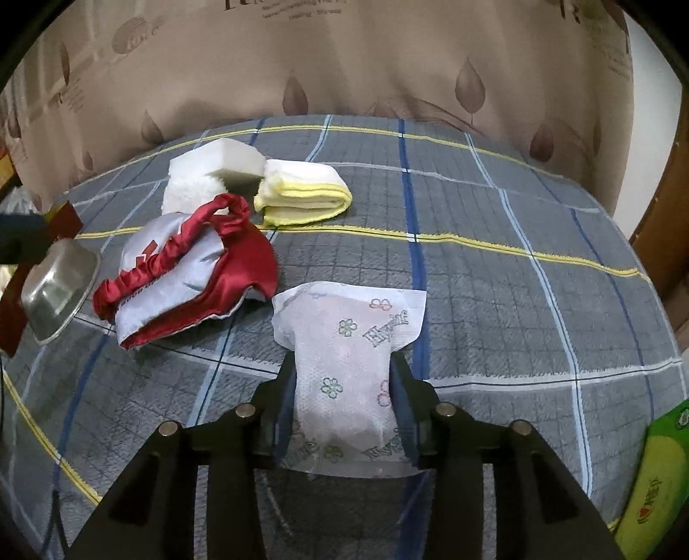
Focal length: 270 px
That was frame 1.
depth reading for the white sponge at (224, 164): 6.6 inches
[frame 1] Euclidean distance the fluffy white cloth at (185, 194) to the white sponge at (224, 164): 1.4 inches
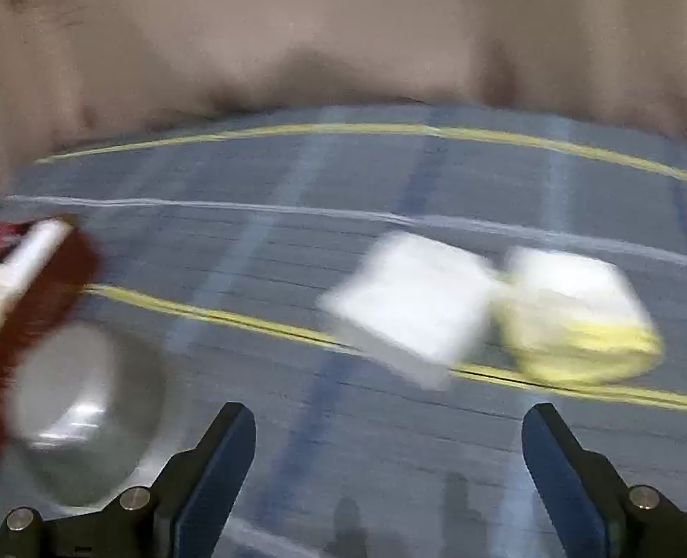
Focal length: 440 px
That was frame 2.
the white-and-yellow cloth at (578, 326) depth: 6.8 inches
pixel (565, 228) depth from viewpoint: 10.4 inches
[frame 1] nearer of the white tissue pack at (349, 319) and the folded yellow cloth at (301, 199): The white tissue pack
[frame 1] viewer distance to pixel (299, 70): 11.1 inches
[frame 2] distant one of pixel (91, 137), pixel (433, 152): Pixel (91, 137)
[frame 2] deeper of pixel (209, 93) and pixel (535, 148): Pixel (209, 93)
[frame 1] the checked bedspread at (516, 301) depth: 5.8 inches
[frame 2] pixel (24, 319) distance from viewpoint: 10.0 inches
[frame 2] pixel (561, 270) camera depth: 8.0 inches
